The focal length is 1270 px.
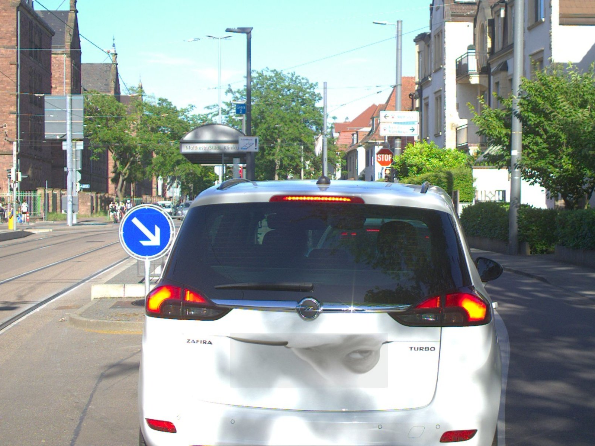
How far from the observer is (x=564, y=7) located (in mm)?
49430

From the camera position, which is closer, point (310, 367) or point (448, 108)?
point (310, 367)

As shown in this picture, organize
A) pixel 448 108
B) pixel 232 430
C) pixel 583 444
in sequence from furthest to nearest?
pixel 448 108 > pixel 583 444 > pixel 232 430

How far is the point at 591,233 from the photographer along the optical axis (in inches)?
1130

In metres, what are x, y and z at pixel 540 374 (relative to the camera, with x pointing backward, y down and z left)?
(-11.80, 1.39, -2.25)

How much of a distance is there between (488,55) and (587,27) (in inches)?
671

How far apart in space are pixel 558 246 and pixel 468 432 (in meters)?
29.0

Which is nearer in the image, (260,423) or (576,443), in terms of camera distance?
(260,423)

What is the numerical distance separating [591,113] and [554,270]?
4.79m

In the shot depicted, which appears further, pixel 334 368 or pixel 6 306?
pixel 6 306

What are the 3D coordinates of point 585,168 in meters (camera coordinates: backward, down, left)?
(-33.85, -1.44, -7.65)

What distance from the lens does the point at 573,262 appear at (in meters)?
29.9

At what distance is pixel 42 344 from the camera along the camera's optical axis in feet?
44.0

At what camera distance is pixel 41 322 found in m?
15.8

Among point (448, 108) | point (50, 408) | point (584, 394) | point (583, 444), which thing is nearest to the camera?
point (583, 444)

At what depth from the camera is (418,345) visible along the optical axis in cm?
581

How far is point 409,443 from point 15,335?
9418mm

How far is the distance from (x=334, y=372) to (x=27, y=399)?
465 centimetres

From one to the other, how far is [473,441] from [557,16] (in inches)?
1831

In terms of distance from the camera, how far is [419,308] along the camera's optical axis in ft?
18.7

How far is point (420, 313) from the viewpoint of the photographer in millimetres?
5702

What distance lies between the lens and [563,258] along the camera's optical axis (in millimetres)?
31530

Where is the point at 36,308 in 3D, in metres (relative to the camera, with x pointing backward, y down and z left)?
(-17.98, 1.20, 3.68)
